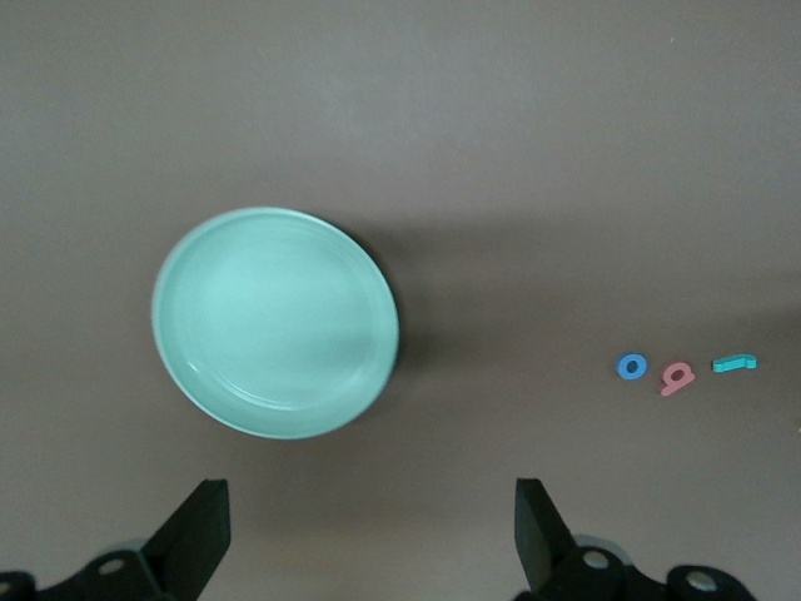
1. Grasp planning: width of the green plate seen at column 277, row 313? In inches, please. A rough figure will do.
8in
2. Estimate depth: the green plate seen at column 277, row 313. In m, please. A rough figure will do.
0.41m
